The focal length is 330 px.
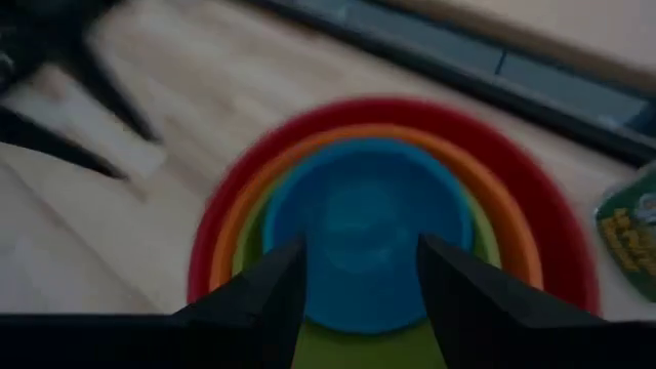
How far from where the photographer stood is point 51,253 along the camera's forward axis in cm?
37.3

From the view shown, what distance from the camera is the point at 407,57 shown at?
0.414m

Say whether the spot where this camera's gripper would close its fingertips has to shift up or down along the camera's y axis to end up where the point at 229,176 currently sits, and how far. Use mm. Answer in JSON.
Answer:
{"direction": "up", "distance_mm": 26}

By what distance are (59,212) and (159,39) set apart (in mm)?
288

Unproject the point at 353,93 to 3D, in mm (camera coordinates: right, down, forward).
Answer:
(27, -116, 415)

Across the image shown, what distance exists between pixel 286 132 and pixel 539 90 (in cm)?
30.8

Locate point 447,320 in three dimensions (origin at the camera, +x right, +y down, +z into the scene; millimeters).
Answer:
(29, 33, 83)

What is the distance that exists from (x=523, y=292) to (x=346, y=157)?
0.194 meters

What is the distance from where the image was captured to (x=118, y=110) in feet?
0.599

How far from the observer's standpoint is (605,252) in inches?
11.73

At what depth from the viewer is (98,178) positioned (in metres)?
0.409

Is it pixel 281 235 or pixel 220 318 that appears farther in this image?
pixel 281 235

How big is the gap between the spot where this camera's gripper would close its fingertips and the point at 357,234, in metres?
0.162

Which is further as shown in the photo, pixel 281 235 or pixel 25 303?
pixel 25 303

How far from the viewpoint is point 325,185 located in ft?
0.867

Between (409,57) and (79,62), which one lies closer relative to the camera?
(79,62)

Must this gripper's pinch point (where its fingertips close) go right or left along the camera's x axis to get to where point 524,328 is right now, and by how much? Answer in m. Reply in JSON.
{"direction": "right", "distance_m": 0.022}

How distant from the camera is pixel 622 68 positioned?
0.345 meters

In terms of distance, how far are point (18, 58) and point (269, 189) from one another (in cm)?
52.2

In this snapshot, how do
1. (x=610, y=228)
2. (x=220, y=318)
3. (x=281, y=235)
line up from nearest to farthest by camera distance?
(x=220, y=318) < (x=281, y=235) < (x=610, y=228)

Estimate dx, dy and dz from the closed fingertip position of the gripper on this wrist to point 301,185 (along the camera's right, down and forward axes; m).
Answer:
(-0.033, -0.020, 0.143)

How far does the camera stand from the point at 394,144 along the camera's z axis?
247 millimetres

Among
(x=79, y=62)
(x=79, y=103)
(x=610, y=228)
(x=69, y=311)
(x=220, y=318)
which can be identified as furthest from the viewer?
(x=79, y=103)

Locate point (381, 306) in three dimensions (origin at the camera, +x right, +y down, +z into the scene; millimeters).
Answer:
(36, 87, 242)

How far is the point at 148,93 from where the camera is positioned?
1.516 ft

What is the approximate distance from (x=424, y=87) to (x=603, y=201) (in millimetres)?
216

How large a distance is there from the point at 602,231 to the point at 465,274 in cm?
29.8
